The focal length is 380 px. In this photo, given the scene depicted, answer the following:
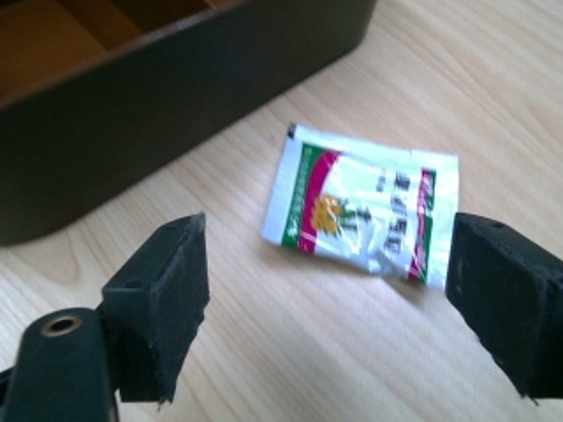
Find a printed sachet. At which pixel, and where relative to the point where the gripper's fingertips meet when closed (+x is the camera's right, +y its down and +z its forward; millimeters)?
(363, 213), offset (22, -7, 49)

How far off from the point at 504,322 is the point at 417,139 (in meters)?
0.137

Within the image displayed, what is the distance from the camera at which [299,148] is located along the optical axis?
17.9cm

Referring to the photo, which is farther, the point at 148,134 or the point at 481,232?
the point at 148,134

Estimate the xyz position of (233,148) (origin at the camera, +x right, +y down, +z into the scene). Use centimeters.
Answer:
(-2.2, -2.9, 17.8)

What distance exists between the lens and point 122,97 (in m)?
0.123

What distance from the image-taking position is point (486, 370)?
0.146 metres

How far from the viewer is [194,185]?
0.166m

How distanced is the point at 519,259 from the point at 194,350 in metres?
0.108

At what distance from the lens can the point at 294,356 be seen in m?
0.139

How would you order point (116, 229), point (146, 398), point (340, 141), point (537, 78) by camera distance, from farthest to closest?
1. point (537, 78)
2. point (340, 141)
3. point (116, 229)
4. point (146, 398)

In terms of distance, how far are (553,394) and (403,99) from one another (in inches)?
6.68

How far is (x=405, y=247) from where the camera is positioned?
15.4 centimetres

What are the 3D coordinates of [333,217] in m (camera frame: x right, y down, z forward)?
(0.022, 0.003, 0.158)

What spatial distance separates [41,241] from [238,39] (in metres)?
0.107

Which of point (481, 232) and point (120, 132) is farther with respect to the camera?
point (120, 132)

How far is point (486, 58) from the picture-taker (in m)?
0.234

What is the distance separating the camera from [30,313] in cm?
13.5
